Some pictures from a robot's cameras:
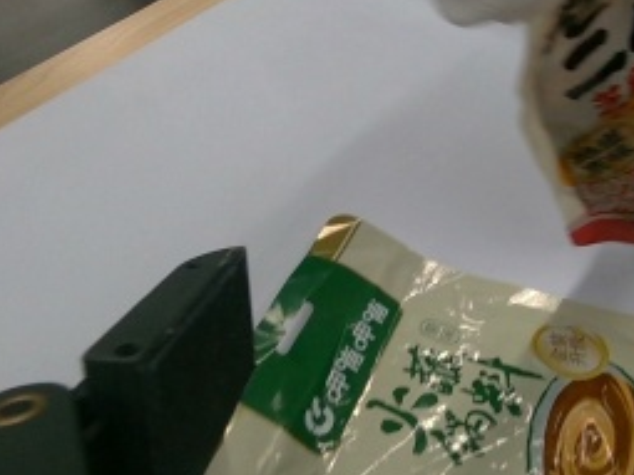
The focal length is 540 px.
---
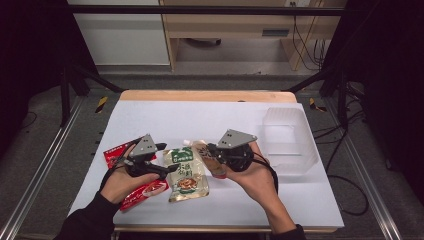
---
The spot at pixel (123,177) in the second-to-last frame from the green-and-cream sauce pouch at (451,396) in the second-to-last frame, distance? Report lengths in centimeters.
22.0

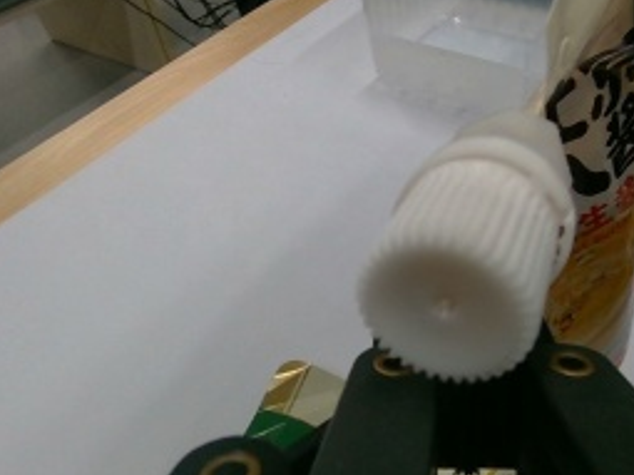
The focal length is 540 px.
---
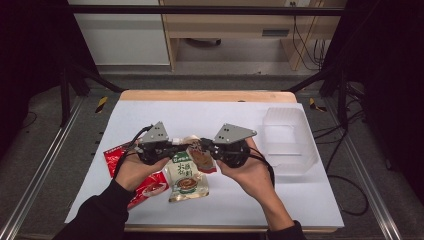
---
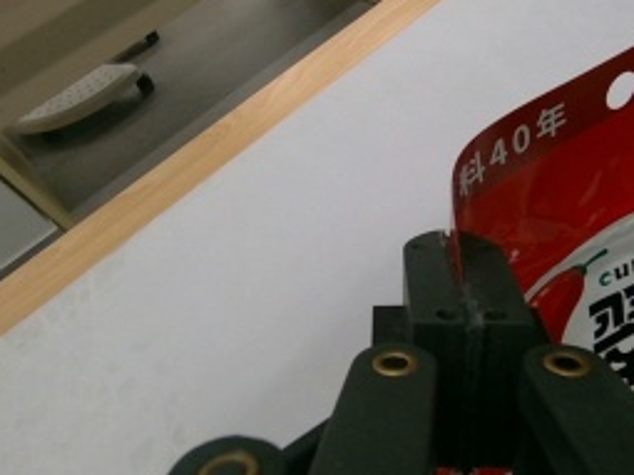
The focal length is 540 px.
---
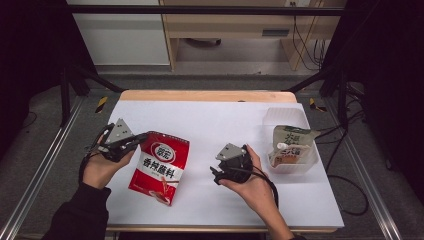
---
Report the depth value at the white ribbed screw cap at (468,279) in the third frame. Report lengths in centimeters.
6.8

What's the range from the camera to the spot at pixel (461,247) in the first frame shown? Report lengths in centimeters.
25.0

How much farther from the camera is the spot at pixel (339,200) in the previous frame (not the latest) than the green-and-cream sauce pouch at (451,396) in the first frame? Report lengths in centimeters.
15.2

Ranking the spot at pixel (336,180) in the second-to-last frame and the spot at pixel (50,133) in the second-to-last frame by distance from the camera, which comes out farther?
spot at pixel (50,133) in the second-to-last frame

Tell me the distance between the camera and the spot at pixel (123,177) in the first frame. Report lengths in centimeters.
32.1

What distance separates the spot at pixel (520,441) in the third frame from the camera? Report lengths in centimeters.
7.8

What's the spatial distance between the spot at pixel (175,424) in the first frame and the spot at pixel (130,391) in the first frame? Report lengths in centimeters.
0.9

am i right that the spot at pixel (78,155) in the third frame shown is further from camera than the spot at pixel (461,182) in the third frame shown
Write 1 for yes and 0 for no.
1

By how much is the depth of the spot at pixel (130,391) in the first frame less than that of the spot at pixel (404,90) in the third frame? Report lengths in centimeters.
35.8

